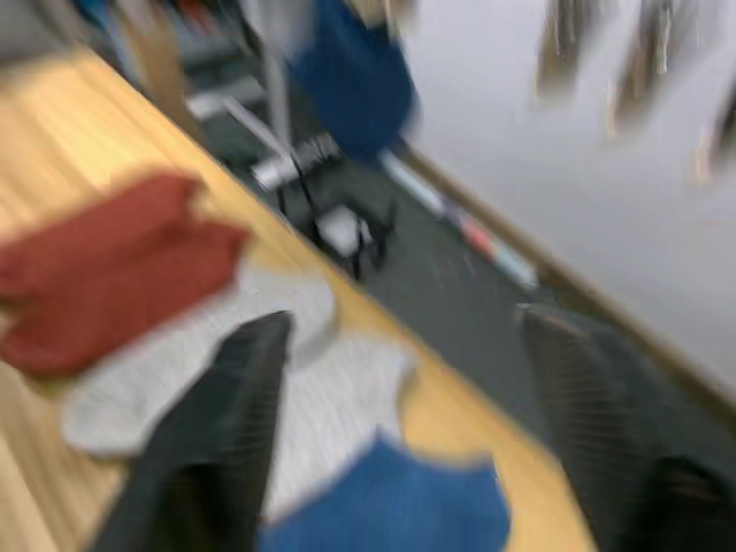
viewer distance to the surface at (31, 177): 425 millimetres
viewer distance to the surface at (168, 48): 506 millimetres
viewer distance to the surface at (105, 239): 375 millimetres
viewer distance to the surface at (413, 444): 274 millimetres
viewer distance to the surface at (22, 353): 303 millimetres
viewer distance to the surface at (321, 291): 352 millimetres
